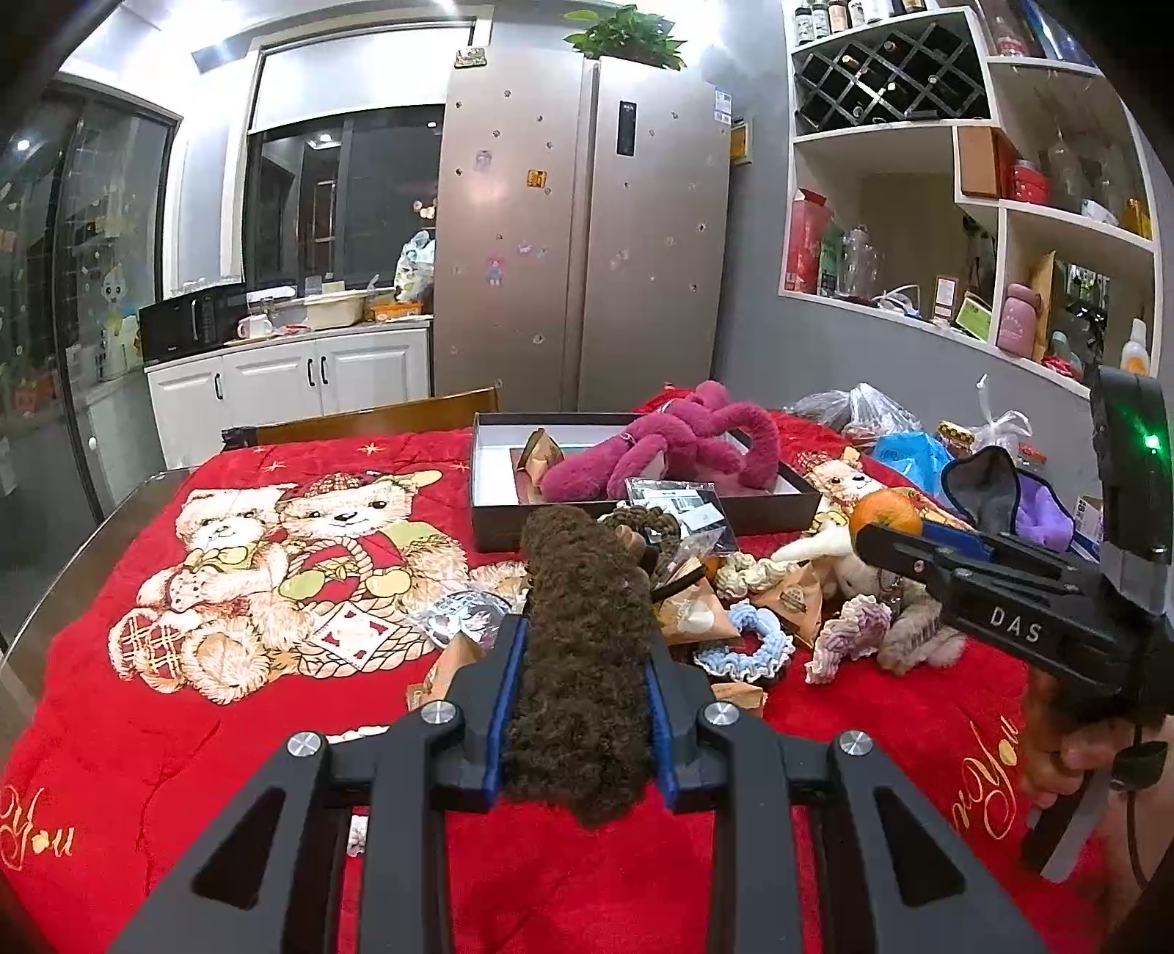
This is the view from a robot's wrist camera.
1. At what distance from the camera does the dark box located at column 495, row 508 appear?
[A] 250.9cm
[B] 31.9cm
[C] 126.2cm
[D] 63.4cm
B
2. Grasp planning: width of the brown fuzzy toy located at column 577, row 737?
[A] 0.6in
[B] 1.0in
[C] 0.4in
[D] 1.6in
B
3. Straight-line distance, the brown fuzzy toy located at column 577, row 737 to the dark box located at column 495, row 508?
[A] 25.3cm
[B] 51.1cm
A
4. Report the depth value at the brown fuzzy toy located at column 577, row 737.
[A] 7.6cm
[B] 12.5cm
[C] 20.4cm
A
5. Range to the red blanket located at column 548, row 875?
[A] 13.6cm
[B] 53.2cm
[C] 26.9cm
A
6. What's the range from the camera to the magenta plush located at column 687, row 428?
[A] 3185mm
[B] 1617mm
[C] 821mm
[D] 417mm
D
